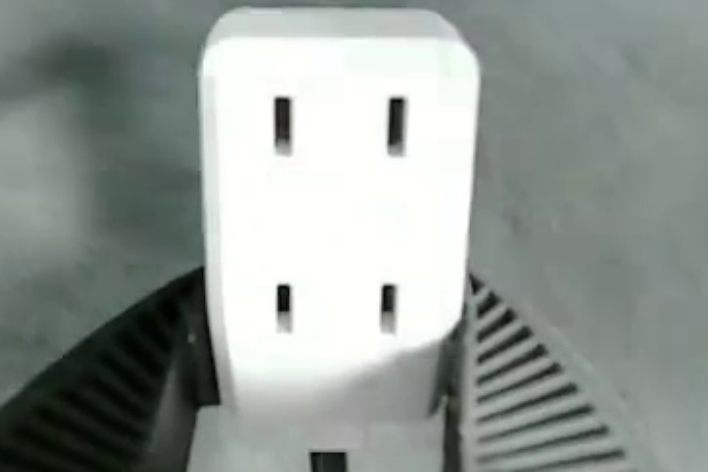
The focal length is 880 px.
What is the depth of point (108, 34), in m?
0.144
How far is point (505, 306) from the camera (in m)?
0.112
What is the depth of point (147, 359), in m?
0.110
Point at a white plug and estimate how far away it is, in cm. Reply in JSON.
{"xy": [335, 112], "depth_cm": 10.1}
